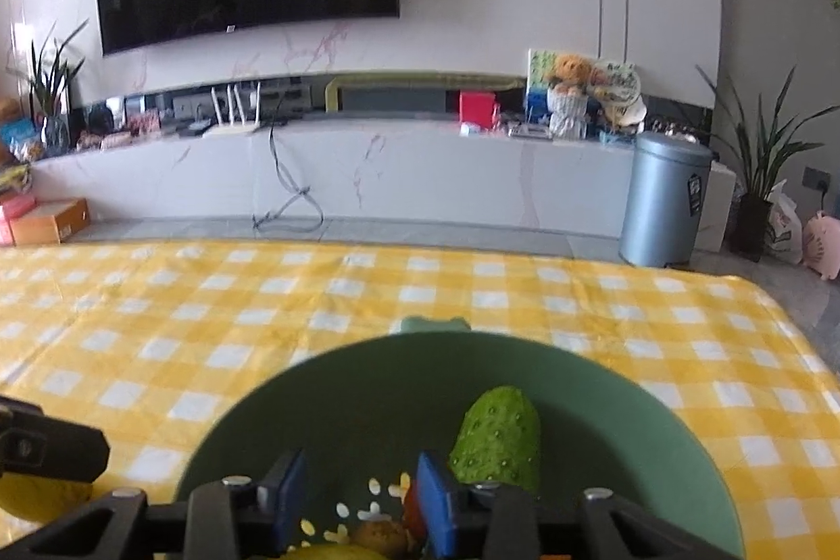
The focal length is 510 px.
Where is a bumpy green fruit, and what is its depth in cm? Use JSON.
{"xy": [500, 443], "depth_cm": 18.3}
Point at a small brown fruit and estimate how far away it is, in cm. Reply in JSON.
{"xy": [378, 536], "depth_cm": 20.5}
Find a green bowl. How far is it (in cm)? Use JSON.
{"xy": [608, 386], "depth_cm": 20.2}
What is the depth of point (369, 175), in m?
1.61
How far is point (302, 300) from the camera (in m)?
0.42
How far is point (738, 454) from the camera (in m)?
0.25
